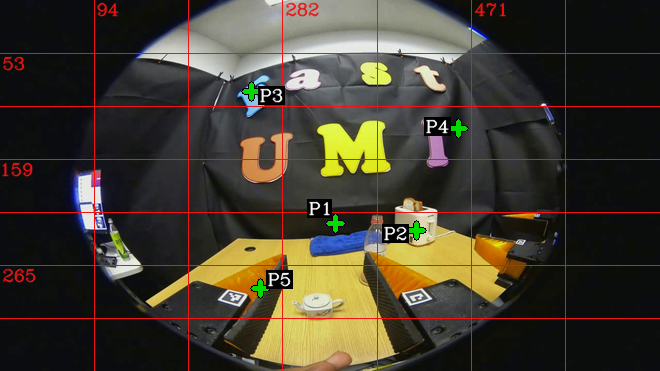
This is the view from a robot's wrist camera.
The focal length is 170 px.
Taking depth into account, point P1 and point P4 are thirty-seven inches apart.
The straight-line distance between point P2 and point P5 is twenty-four inches.
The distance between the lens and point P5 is three inches.
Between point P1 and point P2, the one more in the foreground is point P2.
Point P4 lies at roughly twenty-seven inches from the camera.
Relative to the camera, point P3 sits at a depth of thirty-four inches.
